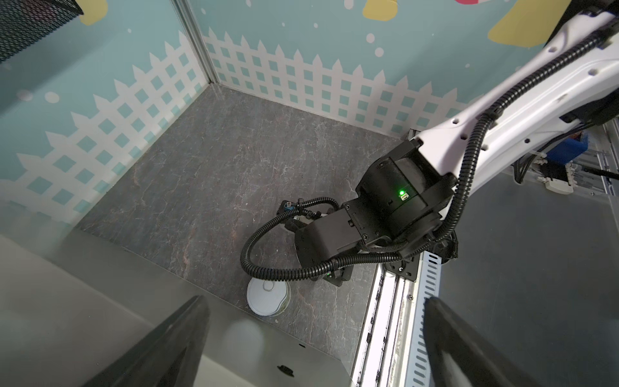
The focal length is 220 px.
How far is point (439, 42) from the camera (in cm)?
46.5
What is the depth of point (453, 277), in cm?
46.4
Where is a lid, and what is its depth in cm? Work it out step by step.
Location: (265, 292)
Opposite edges: (247, 295), (285, 300)
Span in the image = sqrt((285 - 247)^2 + (300 - 295)^2) = 38 px
True span: about 7.2 cm
Depth = focal length * true span / span in the image = 220 * 7.2 / 38 = 41.7 cm
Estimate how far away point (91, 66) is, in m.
0.499
